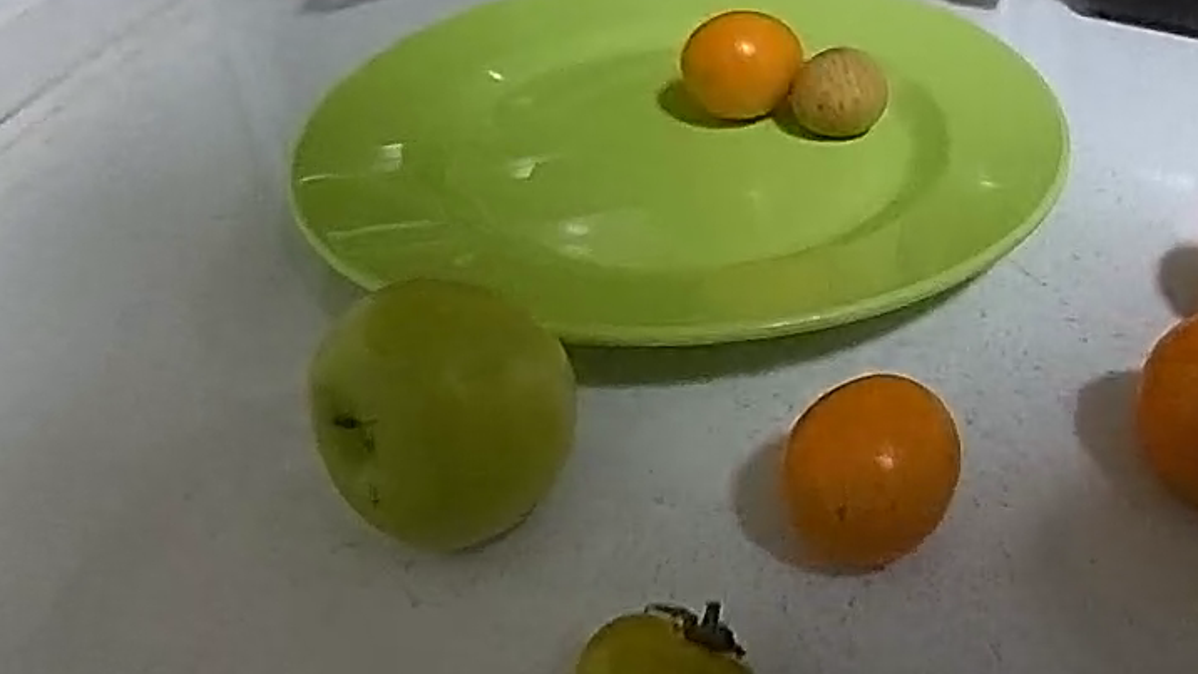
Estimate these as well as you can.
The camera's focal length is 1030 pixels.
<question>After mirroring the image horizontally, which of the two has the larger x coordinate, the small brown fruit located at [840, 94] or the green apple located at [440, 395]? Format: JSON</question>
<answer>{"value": "the green apple"}</answer>
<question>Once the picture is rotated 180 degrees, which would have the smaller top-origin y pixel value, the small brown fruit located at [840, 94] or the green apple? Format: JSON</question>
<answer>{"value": "the green apple"}</answer>
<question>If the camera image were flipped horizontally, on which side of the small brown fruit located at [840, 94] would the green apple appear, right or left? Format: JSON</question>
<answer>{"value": "right"}</answer>
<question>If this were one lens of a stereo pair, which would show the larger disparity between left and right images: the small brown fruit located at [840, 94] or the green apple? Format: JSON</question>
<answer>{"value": "the green apple"}</answer>
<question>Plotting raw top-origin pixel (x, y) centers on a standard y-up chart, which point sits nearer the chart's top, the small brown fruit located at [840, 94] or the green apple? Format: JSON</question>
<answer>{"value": "the green apple"}</answer>
